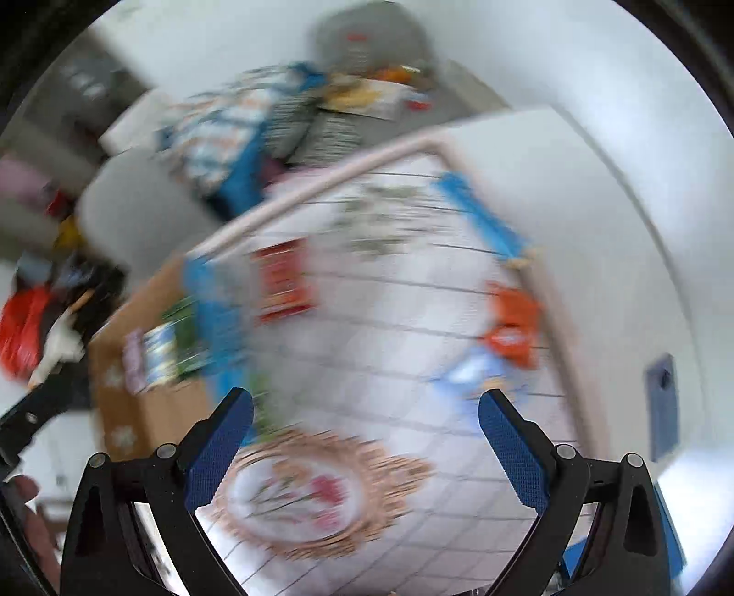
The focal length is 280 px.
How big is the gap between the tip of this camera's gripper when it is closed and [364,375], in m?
0.21

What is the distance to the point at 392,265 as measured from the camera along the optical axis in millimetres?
359

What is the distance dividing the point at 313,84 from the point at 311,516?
112.0cm

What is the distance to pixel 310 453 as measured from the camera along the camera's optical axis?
33.0 cm

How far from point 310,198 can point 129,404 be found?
1.659 ft

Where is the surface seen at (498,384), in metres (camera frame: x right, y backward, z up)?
(0.148, -0.280, -0.080)

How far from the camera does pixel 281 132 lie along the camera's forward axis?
0.73 metres

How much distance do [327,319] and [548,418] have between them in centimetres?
31.3

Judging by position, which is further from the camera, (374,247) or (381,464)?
(374,247)

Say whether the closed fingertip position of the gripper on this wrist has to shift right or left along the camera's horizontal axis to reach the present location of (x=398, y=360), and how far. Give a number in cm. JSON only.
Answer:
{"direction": "right", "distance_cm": 3.9}

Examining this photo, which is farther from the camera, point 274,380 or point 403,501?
point 274,380

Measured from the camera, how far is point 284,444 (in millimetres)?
339

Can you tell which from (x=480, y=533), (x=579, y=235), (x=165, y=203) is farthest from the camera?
(x=165, y=203)

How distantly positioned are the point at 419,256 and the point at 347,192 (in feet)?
0.50

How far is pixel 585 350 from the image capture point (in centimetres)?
28.4

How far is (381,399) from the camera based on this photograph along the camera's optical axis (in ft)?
1.07

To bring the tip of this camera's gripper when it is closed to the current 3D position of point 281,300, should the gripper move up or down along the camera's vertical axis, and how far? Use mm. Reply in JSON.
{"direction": "up", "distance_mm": 51}

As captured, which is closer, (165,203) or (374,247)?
(374,247)

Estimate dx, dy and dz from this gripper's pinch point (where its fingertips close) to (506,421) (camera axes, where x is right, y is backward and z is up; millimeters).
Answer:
(47, 47, -1)

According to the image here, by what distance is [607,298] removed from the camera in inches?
11.38

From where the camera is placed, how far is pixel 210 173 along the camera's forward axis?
0.72 meters

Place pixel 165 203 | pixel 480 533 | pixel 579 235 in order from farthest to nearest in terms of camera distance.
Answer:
1. pixel 165 203
2. pixel 579 235
3. pixel 480 533

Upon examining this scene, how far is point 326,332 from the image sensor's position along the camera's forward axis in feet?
1.18

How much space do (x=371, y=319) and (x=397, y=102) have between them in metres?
0.77

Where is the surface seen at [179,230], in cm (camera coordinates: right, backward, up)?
(-61.7, -76.8, 27.0)

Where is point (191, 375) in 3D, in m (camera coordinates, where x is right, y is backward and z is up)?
(-0.252, -0.348, -0.093)

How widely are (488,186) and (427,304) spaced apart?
0.20 m
